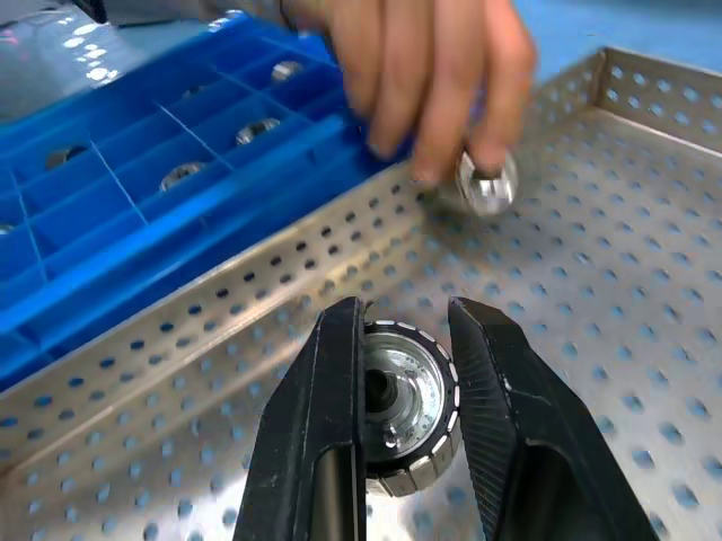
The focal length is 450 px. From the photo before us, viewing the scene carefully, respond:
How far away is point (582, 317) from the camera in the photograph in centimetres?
19.8

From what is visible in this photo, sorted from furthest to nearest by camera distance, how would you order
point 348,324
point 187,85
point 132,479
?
point 187,85 → point 132,479 → point 348,324

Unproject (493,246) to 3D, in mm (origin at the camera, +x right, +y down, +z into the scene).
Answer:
(76, -13, 234)

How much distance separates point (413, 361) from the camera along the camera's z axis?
0.100m

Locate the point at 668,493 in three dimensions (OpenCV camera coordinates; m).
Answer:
(0.110, 0.077, 0.150)

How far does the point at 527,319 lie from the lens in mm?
203

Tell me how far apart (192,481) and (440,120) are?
0.184m

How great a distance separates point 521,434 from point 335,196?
0.198 metres

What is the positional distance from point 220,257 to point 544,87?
211mm

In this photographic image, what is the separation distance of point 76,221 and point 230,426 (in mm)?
186

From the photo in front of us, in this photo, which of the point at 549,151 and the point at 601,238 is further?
the point at 549,151

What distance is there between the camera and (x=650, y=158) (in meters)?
0.250

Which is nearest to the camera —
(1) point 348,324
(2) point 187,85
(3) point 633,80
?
(1) point 348,324

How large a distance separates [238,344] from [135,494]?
7.9 centimetres

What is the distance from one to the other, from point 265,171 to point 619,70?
0.222 m

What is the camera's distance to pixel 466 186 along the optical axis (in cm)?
19.9

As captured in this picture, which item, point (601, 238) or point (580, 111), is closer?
point (601, 238)

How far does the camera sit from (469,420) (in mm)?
82

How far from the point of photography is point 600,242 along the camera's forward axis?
221 mm

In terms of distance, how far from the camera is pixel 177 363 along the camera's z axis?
224 millimetres

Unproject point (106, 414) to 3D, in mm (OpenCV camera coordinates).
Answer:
(-121, 71, 216)

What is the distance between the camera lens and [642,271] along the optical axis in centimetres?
20.6

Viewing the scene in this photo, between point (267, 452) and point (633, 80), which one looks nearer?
point (267, 452)
